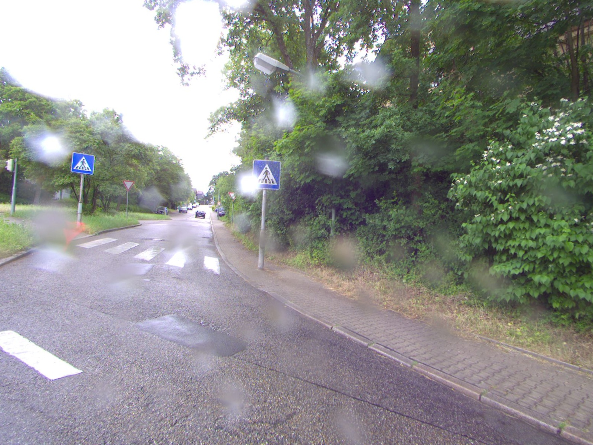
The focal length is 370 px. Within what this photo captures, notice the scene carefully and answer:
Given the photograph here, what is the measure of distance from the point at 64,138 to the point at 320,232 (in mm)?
14252

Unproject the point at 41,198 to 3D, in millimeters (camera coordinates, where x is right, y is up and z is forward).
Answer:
(-31696, 2797, 46332)

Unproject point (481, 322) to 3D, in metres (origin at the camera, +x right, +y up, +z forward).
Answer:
(3.18, -1.65, 6.14)

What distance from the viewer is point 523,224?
5.71m

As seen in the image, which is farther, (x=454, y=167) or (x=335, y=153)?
(x=335, y=153)

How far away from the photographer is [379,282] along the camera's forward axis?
29.0 feet

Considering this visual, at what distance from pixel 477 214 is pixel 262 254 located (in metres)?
8.87

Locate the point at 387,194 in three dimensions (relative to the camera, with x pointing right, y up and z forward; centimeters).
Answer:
(266, 77, 1058)

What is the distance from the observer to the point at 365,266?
9.73 metres

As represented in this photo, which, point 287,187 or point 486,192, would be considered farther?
point 287,187

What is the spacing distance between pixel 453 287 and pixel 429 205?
1.74m

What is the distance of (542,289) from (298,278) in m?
5.71

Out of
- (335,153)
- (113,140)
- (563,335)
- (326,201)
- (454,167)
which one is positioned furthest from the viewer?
(113,140)

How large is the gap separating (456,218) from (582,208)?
3552 mm

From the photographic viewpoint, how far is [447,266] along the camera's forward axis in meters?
7.79

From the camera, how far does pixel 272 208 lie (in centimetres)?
1463

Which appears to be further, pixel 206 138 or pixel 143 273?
pixel 206 138

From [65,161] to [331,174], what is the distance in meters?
14.9

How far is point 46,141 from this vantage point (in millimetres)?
17509

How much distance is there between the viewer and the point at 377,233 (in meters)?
10.1

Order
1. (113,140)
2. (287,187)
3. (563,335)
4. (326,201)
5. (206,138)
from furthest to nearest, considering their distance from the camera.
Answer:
(206,138)
(113,140)
(287,187)
(326,201)
(563,335)

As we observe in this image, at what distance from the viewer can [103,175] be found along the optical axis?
1885 cm

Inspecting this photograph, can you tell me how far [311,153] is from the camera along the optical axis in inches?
383
